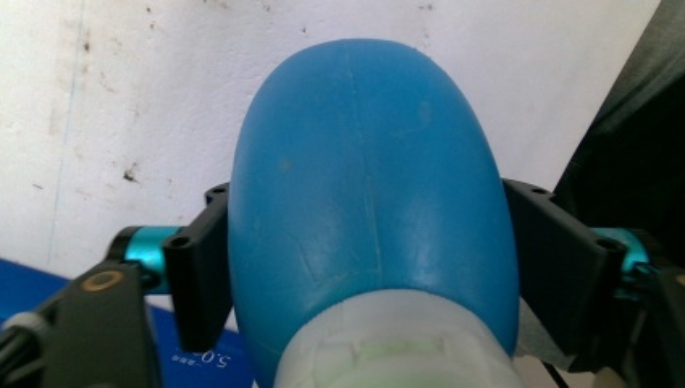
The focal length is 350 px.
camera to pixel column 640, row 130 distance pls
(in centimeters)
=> 31 cm.
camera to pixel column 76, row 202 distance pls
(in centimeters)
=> 22 cm.
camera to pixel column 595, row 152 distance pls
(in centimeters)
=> 34 cm.
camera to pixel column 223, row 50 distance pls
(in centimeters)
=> 20 cm.
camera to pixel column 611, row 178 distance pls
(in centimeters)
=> 33 cm.
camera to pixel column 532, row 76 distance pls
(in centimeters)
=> 20 cm.
